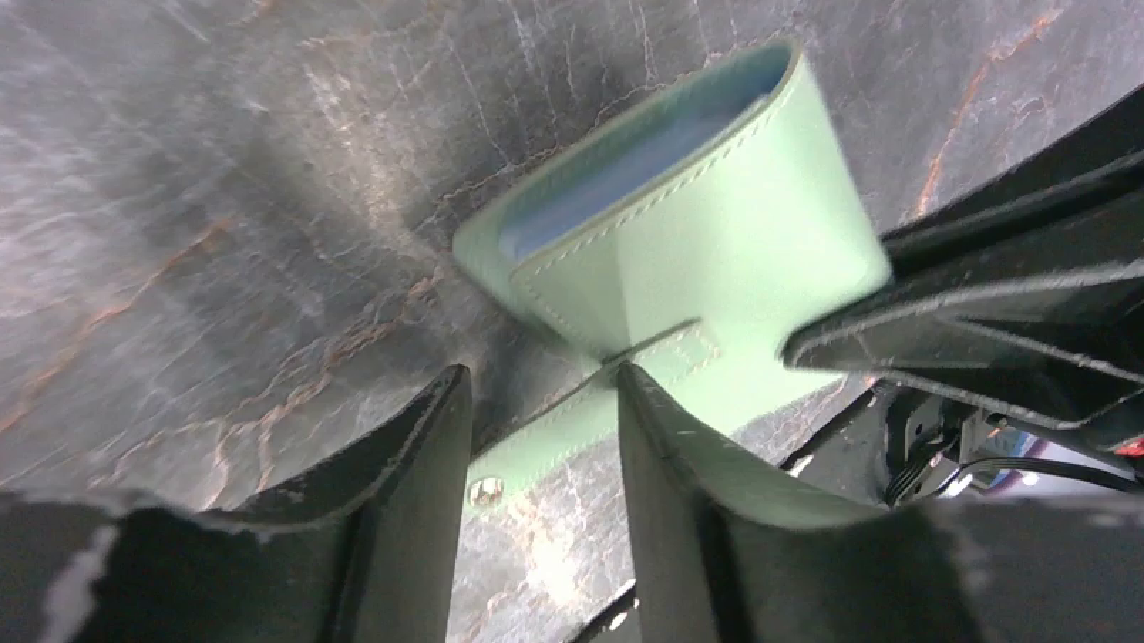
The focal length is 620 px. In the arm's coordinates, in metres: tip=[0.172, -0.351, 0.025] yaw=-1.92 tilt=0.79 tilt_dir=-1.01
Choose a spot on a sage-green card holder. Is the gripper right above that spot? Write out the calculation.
Sage-green card holder: pixel (680, 241)
Where the gripper would land: (508, 358)
Error right in the picture: about 0.015 m
Error up in the picture: about 0.037 m
Picture right, in the arm's axes = (cos(yaw), sin(yaw)) = (cos(-1.92), sin(-1.92)) = (-0.342, -0.940)
Picture up, in the arm's axes = (-sin(yaw), cos(yaw)) = (0.940, -0.342)
Move = error right * picture right + error up * picture up = 0.015 * (-0.342, -0.940) + 0.037 * (0.940, -0.342) = (0.030, -0.027) m
New position = tip + move = (0.172, -0.351) + (0.030, -0.027) = (0.202, -0.378) m
Length of the move = sqrt(0.030^2 + (-0.027)^2) = 0.040 m
Lined up (within 0.02 m)? 0.040 >= 0.02, so no
